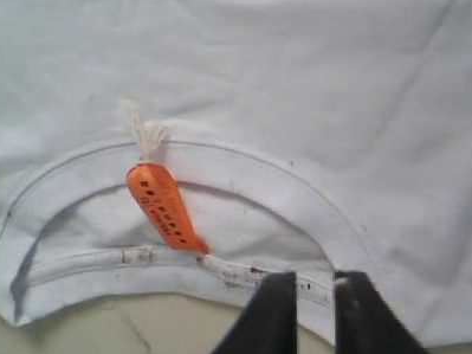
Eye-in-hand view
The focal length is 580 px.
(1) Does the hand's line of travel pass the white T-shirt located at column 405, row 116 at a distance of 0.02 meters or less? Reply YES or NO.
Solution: NO
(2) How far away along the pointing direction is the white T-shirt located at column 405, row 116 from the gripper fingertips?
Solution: 12.1 centimeters
